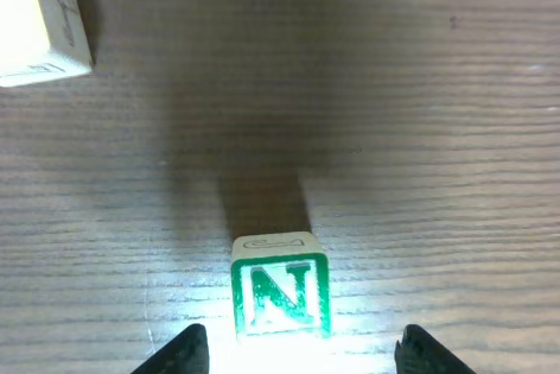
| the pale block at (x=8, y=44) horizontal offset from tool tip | 7.3 centimeters left |
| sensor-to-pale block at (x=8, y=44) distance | 9.6 centimeters |
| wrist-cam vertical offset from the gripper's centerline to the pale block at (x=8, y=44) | 6.7 centimeters up |
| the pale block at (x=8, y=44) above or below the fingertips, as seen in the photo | above |
